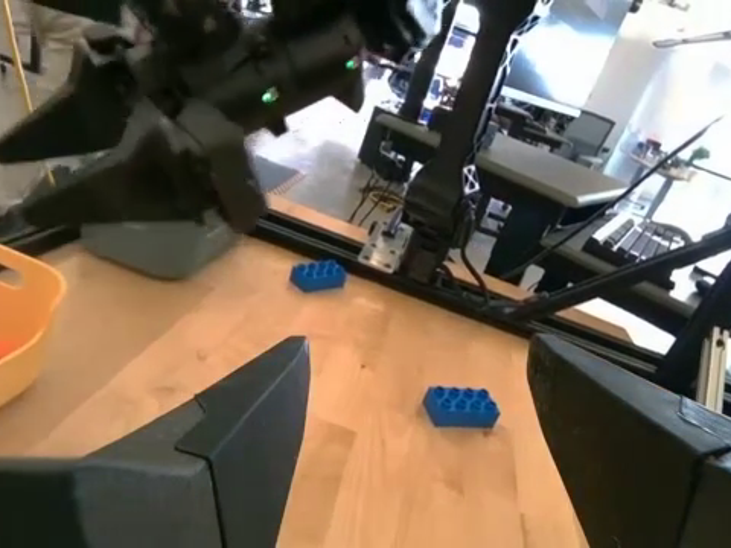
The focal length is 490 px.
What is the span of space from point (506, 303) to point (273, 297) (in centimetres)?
30.8

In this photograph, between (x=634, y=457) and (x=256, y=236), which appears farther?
(x=256, y=236)

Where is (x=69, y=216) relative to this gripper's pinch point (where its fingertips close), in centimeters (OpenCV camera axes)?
(-15.1, -4.7, 12.3)

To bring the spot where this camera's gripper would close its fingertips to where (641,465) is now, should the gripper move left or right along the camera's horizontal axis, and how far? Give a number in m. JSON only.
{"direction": "right", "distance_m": 0.027}

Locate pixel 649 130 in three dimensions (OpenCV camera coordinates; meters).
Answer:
(2.366, -1.199, 4.062)

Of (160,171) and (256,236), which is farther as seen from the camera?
(256,236)

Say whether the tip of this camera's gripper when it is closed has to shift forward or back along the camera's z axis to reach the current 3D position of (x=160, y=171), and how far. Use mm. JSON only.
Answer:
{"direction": "forward", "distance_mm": 129}

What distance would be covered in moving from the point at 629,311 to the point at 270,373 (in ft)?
2.794

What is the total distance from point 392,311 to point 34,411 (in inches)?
14.85

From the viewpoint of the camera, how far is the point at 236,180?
0.732 ft

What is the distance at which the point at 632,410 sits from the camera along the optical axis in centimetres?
6.9

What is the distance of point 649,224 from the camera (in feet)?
3.709

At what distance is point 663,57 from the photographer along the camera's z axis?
3819 mm

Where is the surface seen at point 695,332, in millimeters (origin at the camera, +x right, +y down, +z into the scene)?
(413, 73, 608)

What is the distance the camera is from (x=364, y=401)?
1.433ft

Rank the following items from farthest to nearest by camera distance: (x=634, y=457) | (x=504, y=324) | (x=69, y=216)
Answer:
(x=504, y=324) > (x=69, y=216) > (x=634, y=457)

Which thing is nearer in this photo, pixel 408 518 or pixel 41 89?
pixel 408 518

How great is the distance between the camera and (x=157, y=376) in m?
0.387

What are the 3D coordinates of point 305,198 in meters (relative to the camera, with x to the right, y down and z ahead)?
(-0.381, -0.478, 3.140)

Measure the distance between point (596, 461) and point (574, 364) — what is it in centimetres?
1.7

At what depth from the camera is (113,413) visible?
34.3cm

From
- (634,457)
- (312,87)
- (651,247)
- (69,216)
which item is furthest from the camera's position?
(651,247)

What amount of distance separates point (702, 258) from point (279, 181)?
2.930 meters

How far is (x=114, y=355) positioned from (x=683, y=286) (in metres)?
0.859

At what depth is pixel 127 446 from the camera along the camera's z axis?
6.2 centimetres

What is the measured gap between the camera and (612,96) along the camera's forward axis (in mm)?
4024

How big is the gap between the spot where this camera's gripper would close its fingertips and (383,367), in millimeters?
388
